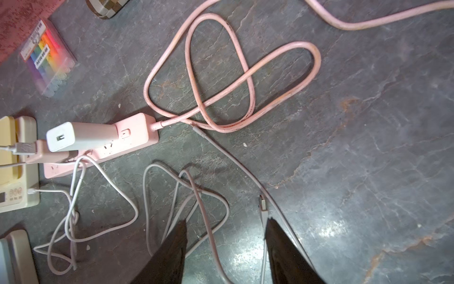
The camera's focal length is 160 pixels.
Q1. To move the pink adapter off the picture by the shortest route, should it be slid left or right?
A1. Left.

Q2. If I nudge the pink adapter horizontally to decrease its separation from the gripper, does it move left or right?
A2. Right.

